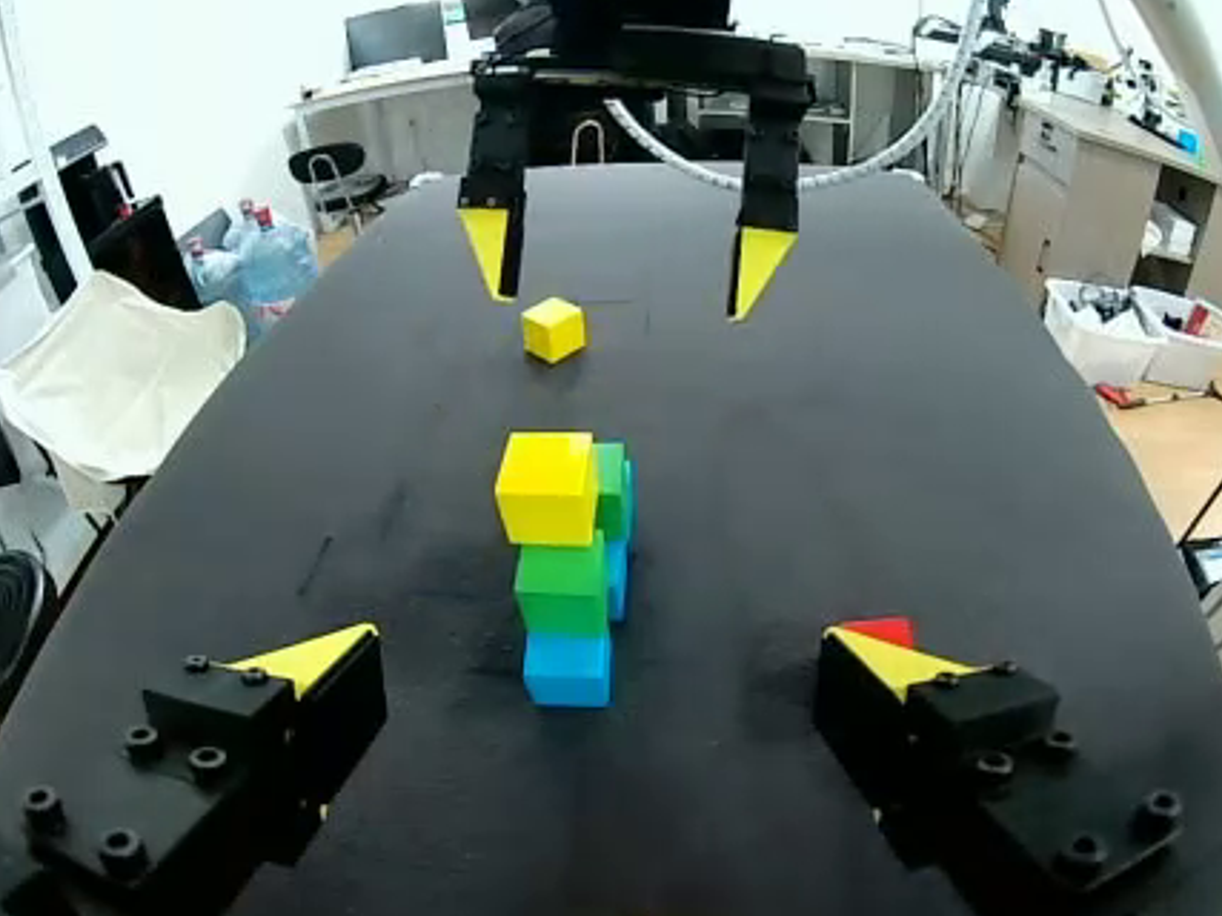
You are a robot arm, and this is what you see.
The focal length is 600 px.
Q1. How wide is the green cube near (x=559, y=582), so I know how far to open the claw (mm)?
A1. 31 mm

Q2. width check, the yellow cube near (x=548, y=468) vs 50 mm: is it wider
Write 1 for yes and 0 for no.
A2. 0

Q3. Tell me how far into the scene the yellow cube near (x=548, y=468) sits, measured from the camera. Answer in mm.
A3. 210 mm

